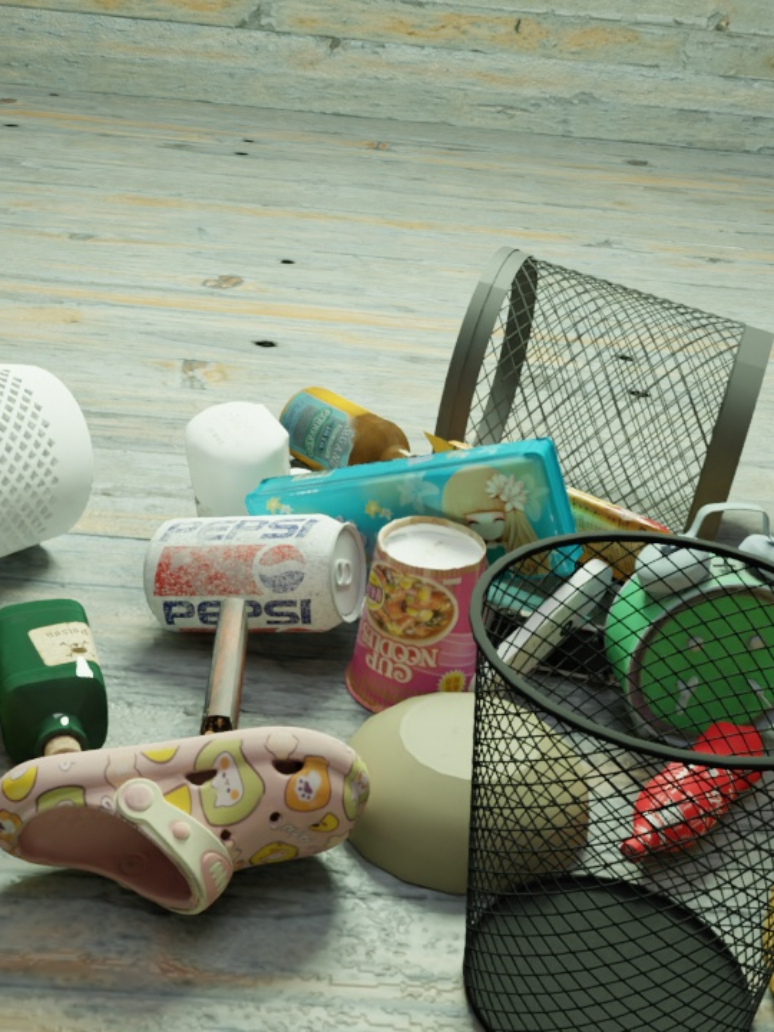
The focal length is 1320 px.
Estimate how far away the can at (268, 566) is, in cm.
88.8
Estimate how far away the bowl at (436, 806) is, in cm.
76.4
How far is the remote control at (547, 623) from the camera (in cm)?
86.3
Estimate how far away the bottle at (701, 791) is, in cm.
77.0
